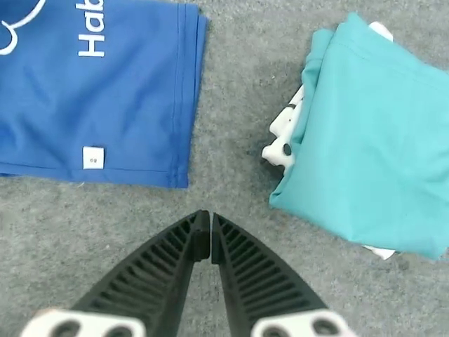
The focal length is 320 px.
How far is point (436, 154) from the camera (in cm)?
25.9
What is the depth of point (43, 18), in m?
0.240
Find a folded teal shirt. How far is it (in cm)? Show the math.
Position in the image: (372, 147)
Opposite edges: (354, 241), (404, 49)
Size in the image = √((404 − 354)² + (241 − 49)²) = 198 px
True size ≈ 15.9 cm
Distance from the camera = focal length × true size ÷ size in the image = 320 × 15.9 ÷ 198 = 25.7 cm
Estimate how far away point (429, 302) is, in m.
0.320
